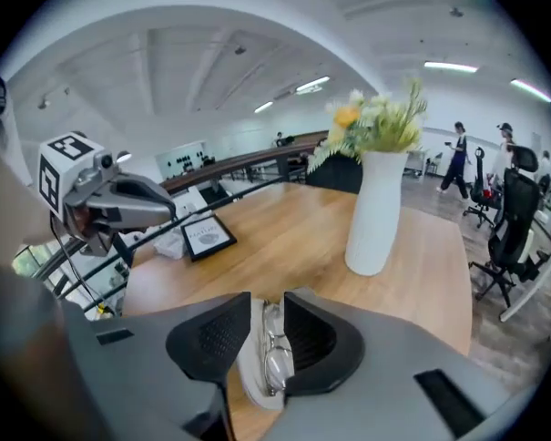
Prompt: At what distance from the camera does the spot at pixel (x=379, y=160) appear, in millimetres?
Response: 160 millimetres

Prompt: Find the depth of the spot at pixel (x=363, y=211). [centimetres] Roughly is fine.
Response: 22 centimetres

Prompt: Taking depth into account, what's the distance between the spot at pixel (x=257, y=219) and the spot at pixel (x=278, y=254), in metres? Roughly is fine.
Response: 0.23 metres

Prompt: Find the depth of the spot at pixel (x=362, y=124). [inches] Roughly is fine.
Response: 6 inches

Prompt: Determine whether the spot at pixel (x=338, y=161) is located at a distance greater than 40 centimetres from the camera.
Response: yep

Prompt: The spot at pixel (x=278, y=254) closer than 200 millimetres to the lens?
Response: nope

